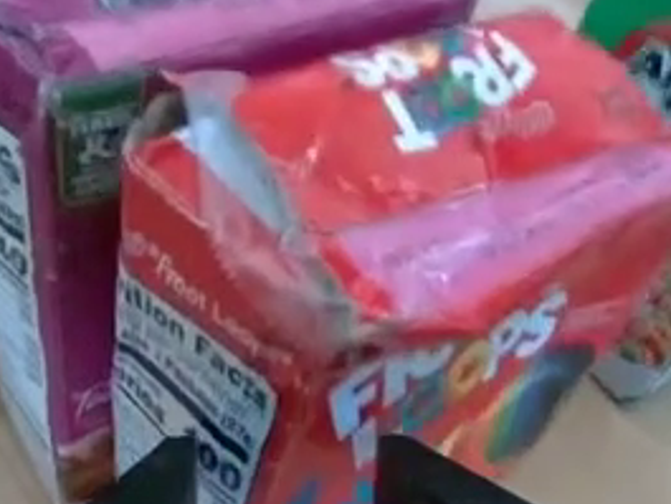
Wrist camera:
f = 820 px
**Question:** Out of the point at (77,155) and the point at (664,348), which one is the farther away?
**Answer:** point at (664,348)

**Question:** How far is the point at (565,117) from where the picture was taken (meters)? Digits only.
**Answer:** 0.115

**Question:** I'm wondering how far the point at (355,16) is from the point at (87,312). Report lengths in meters. Digits only.
**Answer:** 0.059

**Question:** How much distance separates the camera from the point at (457,6) (meters)? Digits only.
**Answer:** 0.130

**Question:** How far does the camera sit from the point at (355,16) (meters)? Digits only.
**Answer:** 0.122

**Question:** Estimate the camera's range to the point at (398,92). Report lengths in meters. Digits only.
**Answer:** 0.108

